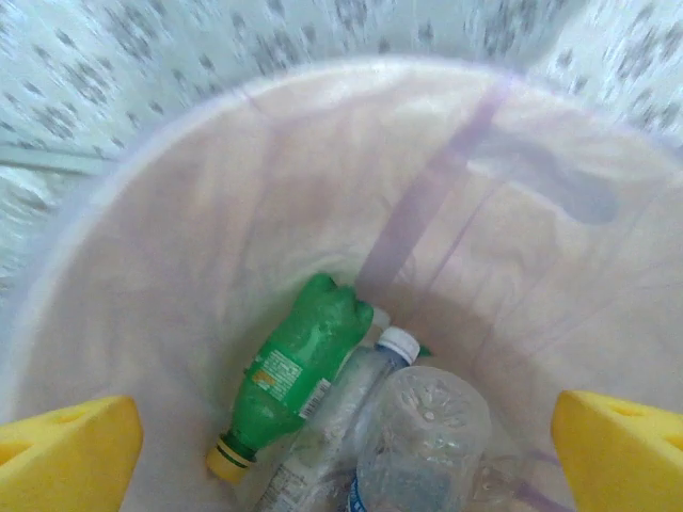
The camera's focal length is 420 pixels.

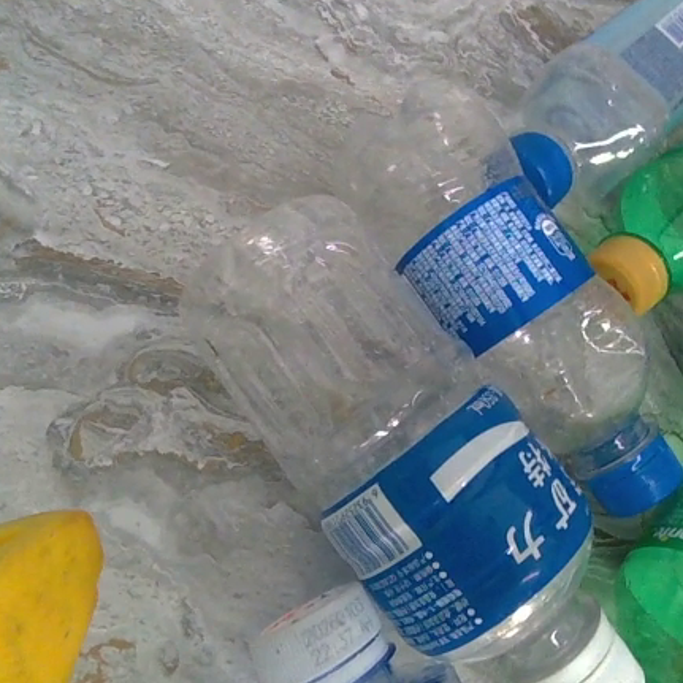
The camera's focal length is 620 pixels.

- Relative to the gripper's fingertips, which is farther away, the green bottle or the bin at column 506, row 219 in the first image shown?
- The green bottle
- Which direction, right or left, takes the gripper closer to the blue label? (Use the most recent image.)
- Right
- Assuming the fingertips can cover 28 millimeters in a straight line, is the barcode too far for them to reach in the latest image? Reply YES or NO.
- YES
